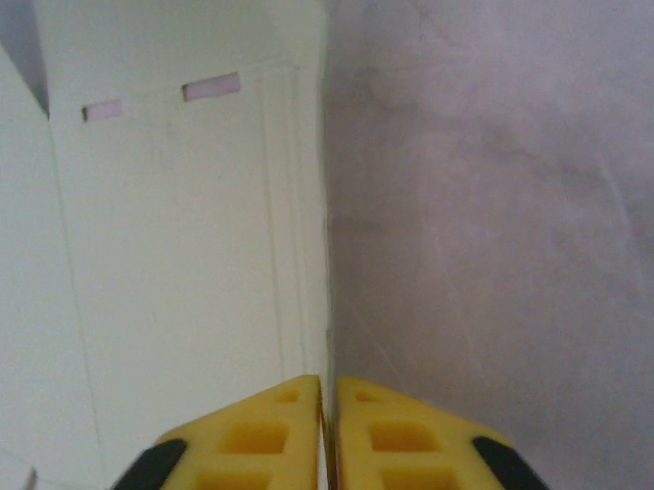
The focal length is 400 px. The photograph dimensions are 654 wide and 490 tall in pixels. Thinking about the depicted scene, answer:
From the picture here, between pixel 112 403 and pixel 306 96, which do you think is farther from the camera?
pixel 112 403

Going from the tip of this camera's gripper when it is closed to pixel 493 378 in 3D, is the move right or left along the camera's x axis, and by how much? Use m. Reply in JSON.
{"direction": "right", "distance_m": 0.037}

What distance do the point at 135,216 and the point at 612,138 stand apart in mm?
128

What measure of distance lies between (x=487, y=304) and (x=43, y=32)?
0.165 m

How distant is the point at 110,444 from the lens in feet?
0.517

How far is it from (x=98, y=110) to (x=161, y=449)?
0.372 feet

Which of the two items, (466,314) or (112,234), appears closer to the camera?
(466,314)

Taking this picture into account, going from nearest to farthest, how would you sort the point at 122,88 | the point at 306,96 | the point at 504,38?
the point at 504,38, the point at 306,96, the point at 122,88

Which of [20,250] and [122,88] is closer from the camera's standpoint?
[122,88]

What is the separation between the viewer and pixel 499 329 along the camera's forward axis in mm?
87

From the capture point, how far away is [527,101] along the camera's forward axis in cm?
7.8

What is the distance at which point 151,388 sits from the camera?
0.141 meters

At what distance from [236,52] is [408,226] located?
0.064 m

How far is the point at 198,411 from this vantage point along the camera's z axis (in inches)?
5.21

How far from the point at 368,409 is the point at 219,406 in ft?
0.234

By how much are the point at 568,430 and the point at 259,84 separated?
0.108m

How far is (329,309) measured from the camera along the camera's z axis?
10.4 centimetres

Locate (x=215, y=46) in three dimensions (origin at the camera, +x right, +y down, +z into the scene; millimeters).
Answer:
(-29, -54, 107)

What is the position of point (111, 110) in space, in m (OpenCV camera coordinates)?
(-0.068, -0.044, 0.128)

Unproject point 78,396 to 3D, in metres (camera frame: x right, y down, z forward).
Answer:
(-0.100, 0.062, 0.163)

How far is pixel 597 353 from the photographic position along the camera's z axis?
7.9 cm

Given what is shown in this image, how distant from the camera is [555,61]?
7.5 centimetres

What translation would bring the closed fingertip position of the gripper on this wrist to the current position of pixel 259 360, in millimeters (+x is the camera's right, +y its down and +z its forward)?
(-20, -2, 24)

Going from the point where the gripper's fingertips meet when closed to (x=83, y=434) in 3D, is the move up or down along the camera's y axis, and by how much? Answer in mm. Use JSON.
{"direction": "down", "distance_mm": 43}

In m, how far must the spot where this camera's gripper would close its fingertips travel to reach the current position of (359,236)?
0.039

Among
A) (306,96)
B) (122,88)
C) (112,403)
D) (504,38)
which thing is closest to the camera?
(504,38)

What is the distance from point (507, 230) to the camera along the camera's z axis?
0.273ft
